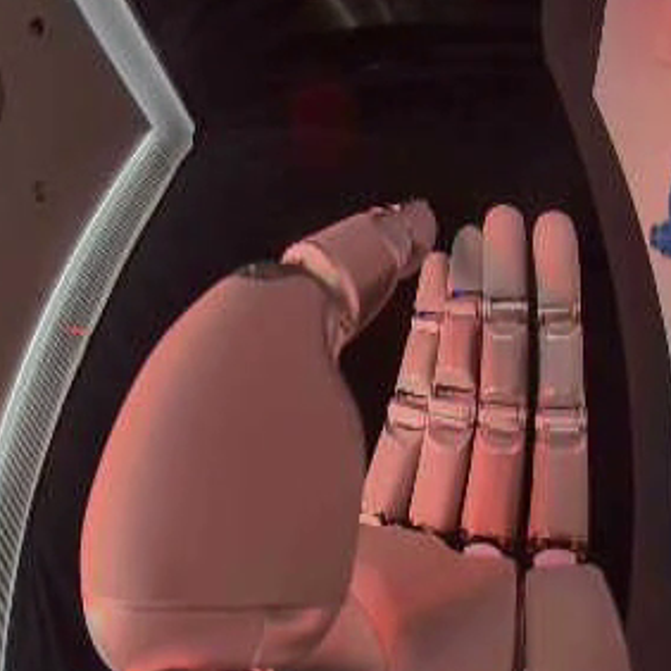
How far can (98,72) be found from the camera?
3.634ft

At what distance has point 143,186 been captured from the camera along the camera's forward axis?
127.8 centimetres

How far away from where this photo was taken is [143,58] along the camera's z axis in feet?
4.181

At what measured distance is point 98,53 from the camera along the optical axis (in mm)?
1086

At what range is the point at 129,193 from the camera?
123.8cm

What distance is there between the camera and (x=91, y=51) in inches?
41.56

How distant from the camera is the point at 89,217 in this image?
114.9 cm

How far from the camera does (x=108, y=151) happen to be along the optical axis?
119.3 cm

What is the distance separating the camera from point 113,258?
3.879 feet
